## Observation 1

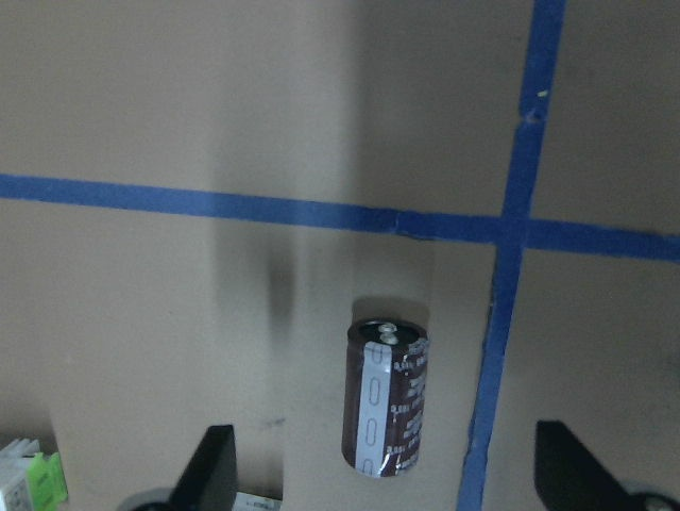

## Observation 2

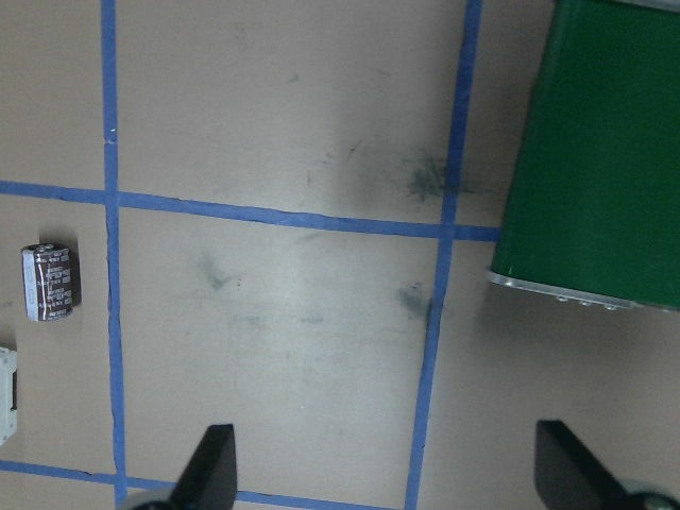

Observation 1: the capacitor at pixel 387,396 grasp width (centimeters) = 2.9
